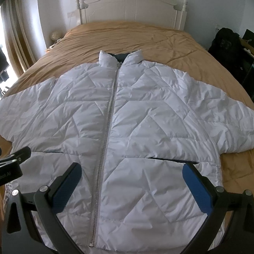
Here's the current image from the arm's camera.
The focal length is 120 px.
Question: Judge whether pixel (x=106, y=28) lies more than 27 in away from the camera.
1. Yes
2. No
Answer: 1

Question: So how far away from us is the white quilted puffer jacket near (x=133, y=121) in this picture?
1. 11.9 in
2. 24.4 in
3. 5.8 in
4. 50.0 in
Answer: 1

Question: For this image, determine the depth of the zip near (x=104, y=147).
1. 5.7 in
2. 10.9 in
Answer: 2

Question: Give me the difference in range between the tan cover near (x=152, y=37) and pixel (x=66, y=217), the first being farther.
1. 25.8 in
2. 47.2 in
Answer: 1

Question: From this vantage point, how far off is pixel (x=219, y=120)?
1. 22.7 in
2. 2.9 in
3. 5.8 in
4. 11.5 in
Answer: 4

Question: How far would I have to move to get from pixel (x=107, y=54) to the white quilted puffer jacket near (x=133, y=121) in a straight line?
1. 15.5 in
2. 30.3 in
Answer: 1

